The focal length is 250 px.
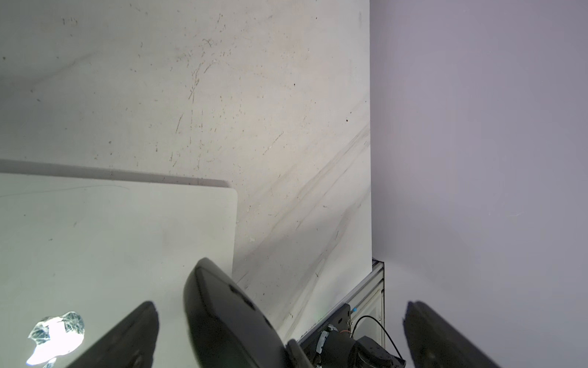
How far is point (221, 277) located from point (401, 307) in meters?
0.731

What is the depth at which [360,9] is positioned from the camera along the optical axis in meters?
0.564

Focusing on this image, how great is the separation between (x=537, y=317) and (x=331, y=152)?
538 mm

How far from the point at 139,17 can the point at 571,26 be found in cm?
68.9

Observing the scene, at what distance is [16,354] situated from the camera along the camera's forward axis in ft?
0.534

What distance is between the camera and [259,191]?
34.2cm

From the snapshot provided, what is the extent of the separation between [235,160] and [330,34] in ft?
1.054

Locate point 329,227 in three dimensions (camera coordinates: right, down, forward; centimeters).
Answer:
(6.7, 7.7, 48.8)

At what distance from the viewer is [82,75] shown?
0.188m

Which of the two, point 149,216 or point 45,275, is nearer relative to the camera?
point 45,275

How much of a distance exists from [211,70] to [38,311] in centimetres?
24.5

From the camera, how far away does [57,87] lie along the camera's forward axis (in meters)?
0.178

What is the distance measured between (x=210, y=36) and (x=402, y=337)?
32.16 inches

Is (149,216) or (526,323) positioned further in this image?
(526,323)

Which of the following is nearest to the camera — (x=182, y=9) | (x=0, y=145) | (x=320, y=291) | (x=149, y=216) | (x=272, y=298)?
(x=0, y=145)

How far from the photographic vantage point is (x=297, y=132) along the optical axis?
1.317ft

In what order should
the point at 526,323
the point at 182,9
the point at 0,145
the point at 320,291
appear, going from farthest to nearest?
the point at 526,323
the point at 320,291
the point at 182,9
the point at 0,145

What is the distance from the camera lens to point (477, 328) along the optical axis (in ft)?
2.003

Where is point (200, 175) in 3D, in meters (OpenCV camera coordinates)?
(-0.104, -0.009, 0.273)

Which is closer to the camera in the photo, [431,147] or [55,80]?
[55,80]

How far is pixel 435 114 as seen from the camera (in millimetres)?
590

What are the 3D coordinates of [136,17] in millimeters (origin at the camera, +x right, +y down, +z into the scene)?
(-143, -142, 216)

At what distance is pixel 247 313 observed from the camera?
0.115 meters
